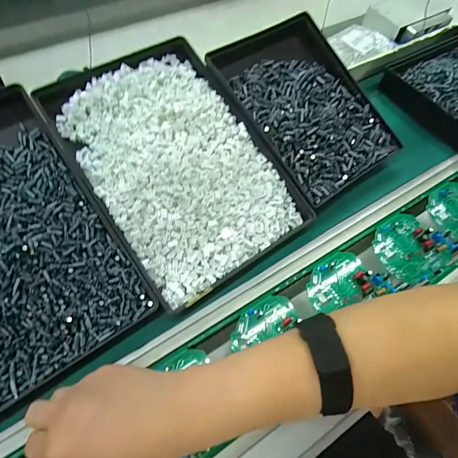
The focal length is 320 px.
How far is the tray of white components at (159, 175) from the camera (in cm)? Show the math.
Endpoints: (111, 60), (242, 270)
Real span ~ 27.2 cm
Span in the image = sqrt((242 - 111)**2 + (270 - 60)**2) = 248 px
Depth = focal length * real span / span in the image = 320 * 27.2 / 248 = 35.1 cm
